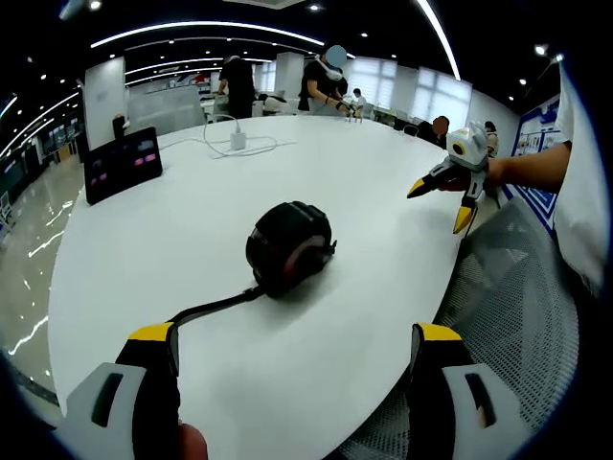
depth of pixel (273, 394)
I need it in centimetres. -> 12.7 cm
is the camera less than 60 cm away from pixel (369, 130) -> no
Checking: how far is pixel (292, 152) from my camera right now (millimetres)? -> 572 mm
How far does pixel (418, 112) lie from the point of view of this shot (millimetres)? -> 4042 mm
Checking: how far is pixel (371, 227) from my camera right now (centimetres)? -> 31.8 cm
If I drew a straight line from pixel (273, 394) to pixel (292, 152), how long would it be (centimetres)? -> 57.9 cm
